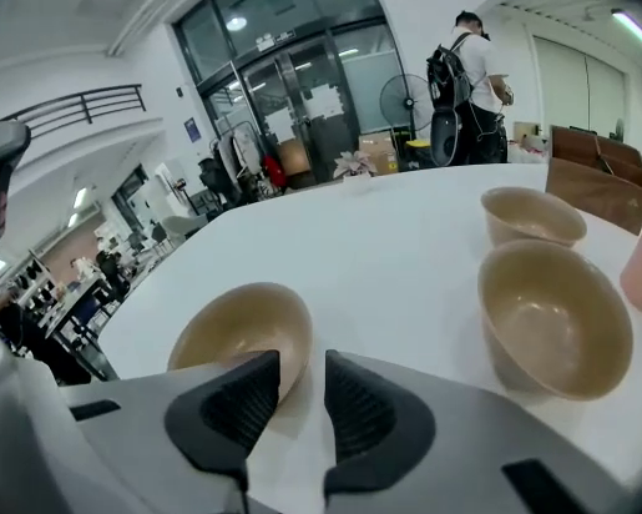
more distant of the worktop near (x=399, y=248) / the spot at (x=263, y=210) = spot at (x=263, y=210)
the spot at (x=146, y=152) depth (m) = 3.33
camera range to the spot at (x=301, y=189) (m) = 3.86
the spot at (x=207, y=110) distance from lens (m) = 2.97
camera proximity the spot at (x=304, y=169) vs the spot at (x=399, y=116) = spot at (x=399, y=116)
